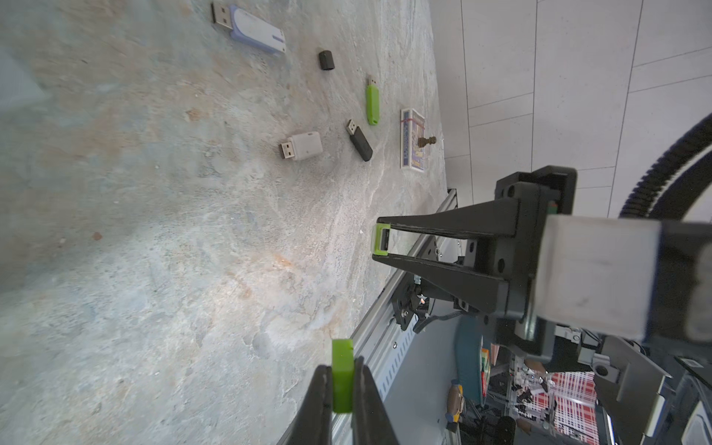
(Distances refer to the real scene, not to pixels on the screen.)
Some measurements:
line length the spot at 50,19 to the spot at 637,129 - 0.75 m
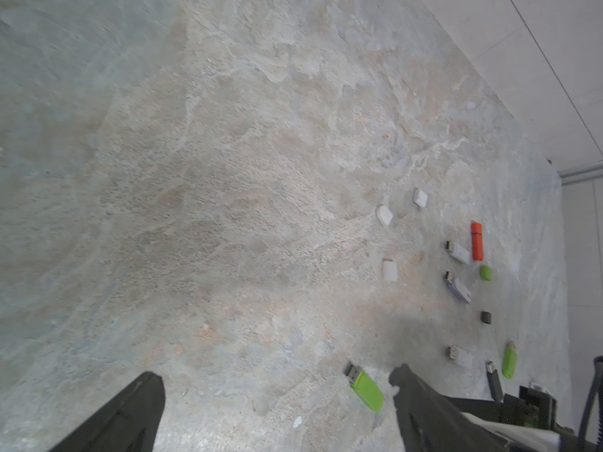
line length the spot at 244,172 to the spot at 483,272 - 0.39 m
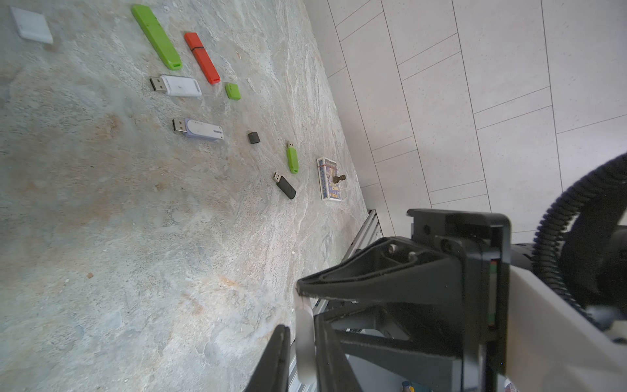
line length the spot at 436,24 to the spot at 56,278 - 0.73 m
